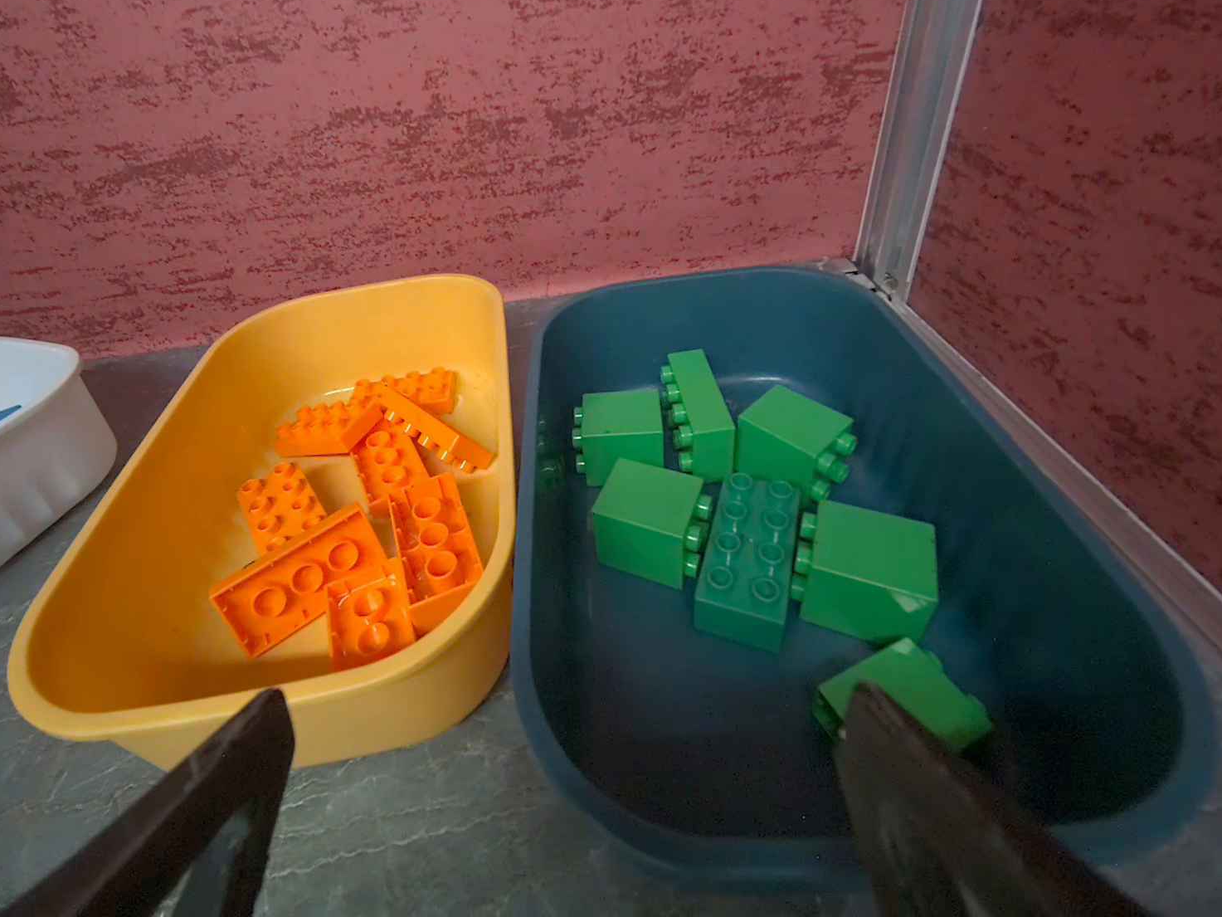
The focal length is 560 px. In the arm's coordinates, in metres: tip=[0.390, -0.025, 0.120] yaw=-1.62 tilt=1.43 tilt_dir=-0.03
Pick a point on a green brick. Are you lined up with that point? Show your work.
Green brick: at (652, 510)
Spot straight below the gripper: (578, 834)
Error right in the image ≈ 0.031 m
Error up in the image ≈ 0.113 m
Image right, in the arm's axes = (cos(yaw), sin(yaw)) = (cos(-1.62), sin(-1.62)) = (-0.049, -0.999)
Image up, in the arm's axes = (-sin(yaw), cos(yaw)) = (0.999, -0.049)
Move = error right × image right + error up × image up = 0.031 × (-0.049, -0.999) + 0.113 × (0.999, -0.049) = (0.111, -0.037) m
New position = tip + move = (0.390, -0.025) + (0.111, -0.037) = (0.501, -0.062) m
Length of the move = √(0.111² + (-0.037)²) = 0.117 m
Lined up (within 0.02 m)? 0.117 ≥ 0.02, so no
